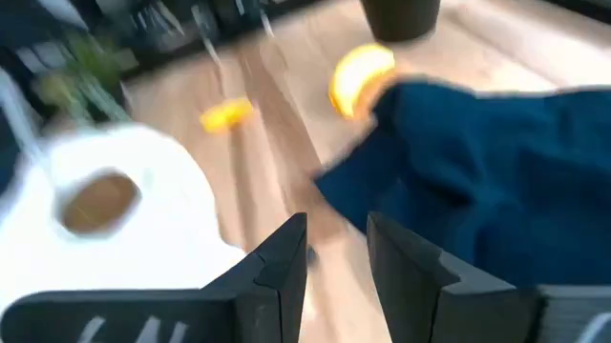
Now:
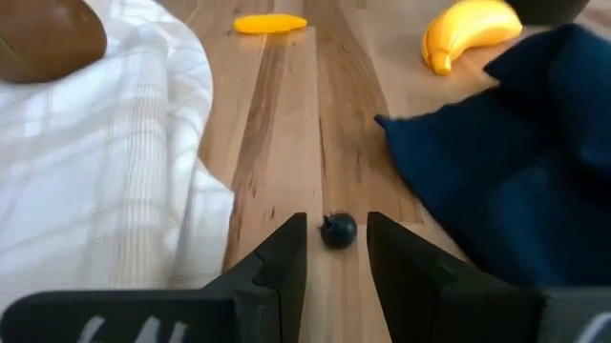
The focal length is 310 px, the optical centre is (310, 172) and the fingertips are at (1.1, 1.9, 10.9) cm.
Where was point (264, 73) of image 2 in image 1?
[236, 157]
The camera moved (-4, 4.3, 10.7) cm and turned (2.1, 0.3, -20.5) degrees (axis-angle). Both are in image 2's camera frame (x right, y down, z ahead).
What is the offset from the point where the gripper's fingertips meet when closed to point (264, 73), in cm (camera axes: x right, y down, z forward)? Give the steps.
Match in image 1: (236, 157)
Lens distortion: small
Without the rotation = (236, 157) rotated by (-2.1, -0.3, 20.5) degrees = (242, 143)
Disparity in y = 143 - 73 = 70 px
Pixels from centre = 143 - 172 = -29 px
Depth = (focal length * move down - pixels from centre * move ahead) / disparity = (310 * 4.3 - (-29) * 10.7) / 70 = (1333 - (-310.3)) / 70 = 1643.3 / 70 = 23.5 cm
Right of the camera = (x - centre x) * depth / focal length = (264 - 310) * 23.5 / 310 = -3.5 cm
Down from the camera = (y - centre y) * depth / focal length = (73 - 172) * 23.5 / 310 = -7.5 cm
Offset = (right, down, depth) - fingertips = (-3.5, -7.5, 23.5) - (1.1, 1.9, 10.9) = (-4.6, -9.4, 12.6) cm
Between the fingers? no
